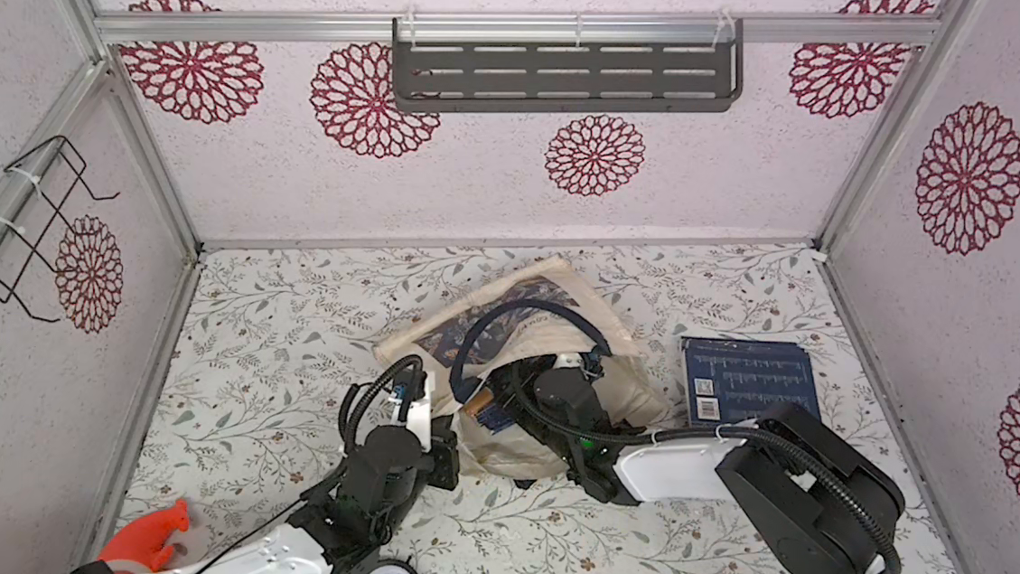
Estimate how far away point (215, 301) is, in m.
1.15
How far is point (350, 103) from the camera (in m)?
1.06
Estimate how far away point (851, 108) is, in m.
1.07
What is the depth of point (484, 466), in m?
0.84
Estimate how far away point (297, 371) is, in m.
1.06
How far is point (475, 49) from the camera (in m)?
0.96
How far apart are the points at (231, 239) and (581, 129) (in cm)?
67.7
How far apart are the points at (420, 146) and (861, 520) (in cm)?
86.6
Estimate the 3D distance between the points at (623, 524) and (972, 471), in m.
0.49
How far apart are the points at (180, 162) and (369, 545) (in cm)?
79.1
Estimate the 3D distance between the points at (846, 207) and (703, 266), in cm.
26.8
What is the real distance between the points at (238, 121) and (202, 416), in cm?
46.7
